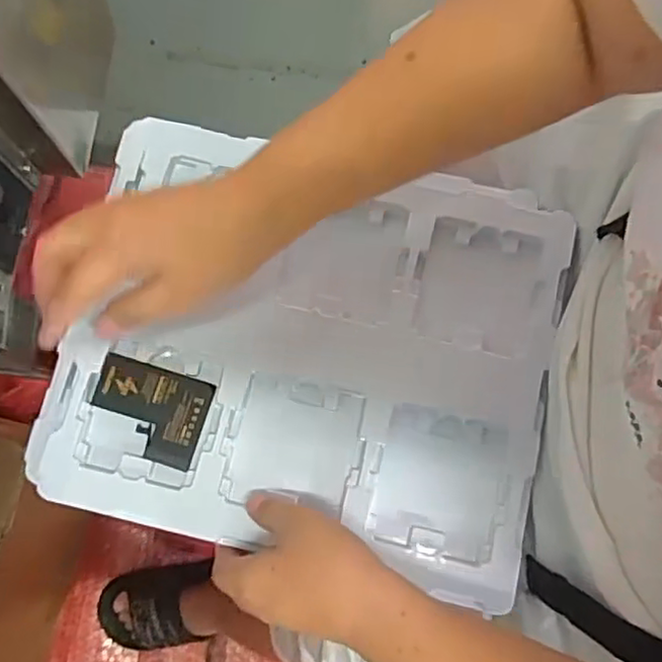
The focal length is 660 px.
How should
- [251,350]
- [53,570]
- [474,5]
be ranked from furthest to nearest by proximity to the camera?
[53,570]
[251,350]
[474,5]

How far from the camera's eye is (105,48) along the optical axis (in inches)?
44.36

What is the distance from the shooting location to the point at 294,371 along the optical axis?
455mm

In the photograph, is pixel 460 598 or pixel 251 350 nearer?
pixel 460 598

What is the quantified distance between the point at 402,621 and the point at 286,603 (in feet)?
0.208

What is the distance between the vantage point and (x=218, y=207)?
1.087 feet

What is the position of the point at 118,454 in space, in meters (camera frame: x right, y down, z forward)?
(-0.141, 0.082, 0.435)

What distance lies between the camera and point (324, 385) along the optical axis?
45.3cm

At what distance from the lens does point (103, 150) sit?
109.3 cm

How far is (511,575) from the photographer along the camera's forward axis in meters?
0.418

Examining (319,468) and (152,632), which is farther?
(152,632)

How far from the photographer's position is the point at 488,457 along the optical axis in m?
0.438

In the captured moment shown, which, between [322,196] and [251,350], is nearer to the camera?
[322,196]

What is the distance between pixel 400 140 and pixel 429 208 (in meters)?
0.157

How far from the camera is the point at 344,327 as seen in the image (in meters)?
0.460

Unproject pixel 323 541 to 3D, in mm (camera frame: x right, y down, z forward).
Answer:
(-4, 117, 365)

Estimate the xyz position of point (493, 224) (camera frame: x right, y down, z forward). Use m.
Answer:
(0.118, -0.078, 0.478)

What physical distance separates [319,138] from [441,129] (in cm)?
6.2

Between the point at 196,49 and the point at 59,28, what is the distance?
23.2 centimetres

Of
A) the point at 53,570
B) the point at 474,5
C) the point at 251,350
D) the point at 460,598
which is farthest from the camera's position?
the point at 53,570

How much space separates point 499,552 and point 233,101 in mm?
941

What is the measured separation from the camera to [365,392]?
451mm

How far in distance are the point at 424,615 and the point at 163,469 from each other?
0.199 m
